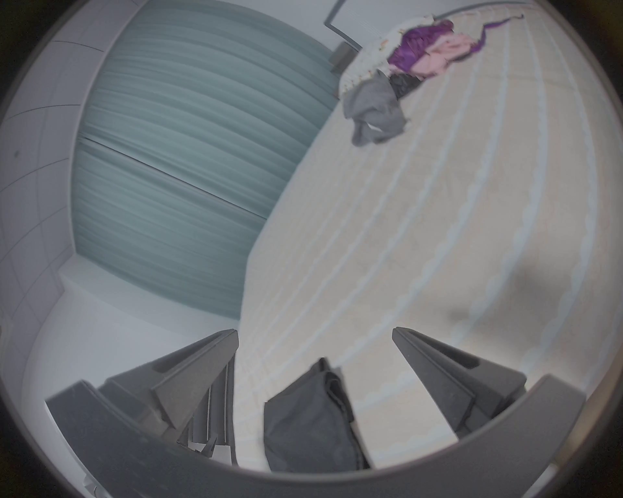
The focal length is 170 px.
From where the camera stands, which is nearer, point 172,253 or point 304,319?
point 304,319

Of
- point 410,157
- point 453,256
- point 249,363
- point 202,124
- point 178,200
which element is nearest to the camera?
point 453,256

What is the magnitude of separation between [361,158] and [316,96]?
4.348ft

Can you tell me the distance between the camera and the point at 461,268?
149mm

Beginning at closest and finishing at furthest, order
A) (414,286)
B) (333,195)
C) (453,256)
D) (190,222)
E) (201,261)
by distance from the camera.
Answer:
(453,256), (414,286), (333,195), (190,222), (201,261)

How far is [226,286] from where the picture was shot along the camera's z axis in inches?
76.28

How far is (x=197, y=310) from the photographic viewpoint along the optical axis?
6.613 feet

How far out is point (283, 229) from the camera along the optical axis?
0.79 meters

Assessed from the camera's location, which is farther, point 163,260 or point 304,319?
point 163,260

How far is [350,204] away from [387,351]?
0.31m

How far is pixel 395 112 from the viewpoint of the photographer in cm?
27.7

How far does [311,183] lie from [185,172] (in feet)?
4.26

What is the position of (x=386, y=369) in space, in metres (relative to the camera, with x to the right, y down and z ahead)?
(0.096, 0.152, 0.175)

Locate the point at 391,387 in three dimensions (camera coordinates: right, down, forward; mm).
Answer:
(98, 168, 157)

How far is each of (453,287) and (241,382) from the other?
2.544ft

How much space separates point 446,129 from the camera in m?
0.20

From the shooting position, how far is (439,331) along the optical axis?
0.14 meters

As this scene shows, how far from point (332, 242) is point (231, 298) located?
6.877 feet

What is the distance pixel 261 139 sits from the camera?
125.3 centimetres

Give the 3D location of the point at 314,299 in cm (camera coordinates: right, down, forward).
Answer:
(0.8, 11.1, 36.6)

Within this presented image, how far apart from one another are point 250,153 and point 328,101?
841 millimetres

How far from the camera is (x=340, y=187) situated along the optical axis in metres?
0.46
